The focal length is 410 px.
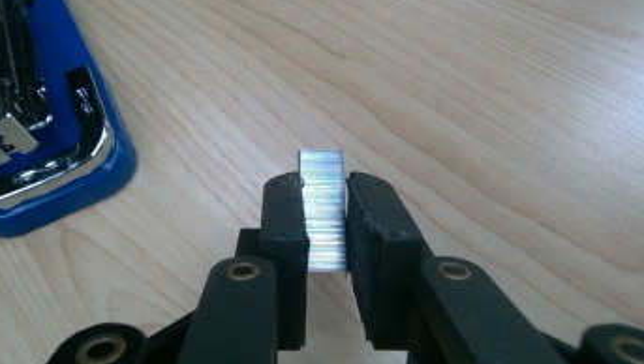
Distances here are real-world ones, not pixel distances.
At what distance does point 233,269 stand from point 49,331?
0.296 ft

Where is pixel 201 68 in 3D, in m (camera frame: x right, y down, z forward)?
(-0.052, -0.050, 0.175)

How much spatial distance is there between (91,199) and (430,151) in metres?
0.124

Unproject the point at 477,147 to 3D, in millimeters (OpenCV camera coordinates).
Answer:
(58, -13, 157)

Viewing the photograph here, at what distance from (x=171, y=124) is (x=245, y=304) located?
0.384 ft

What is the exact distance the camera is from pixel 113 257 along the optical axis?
0.430 feet

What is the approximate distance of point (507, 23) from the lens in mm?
192

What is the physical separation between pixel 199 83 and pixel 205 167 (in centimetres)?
4.3

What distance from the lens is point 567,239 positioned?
13.9cm

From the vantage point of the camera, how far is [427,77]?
0.174 m

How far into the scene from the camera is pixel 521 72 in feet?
0.580

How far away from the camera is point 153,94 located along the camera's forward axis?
167mm

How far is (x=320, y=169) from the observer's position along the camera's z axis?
0.321ft

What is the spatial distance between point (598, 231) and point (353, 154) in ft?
0.278

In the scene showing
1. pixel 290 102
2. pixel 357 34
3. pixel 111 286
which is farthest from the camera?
pixel 357 34

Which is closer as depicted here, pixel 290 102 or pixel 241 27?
pixel 290 102

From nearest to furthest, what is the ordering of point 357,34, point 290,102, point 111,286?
1. point 111,286
2. point 290,102
3. point 357,34

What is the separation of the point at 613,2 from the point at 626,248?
0.419 ft

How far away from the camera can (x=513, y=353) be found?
53 mm

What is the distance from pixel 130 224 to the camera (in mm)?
137

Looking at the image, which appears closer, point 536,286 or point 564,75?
point 536,286

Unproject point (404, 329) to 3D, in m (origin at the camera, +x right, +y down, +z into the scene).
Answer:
(0.015, 0.028, 0.077)
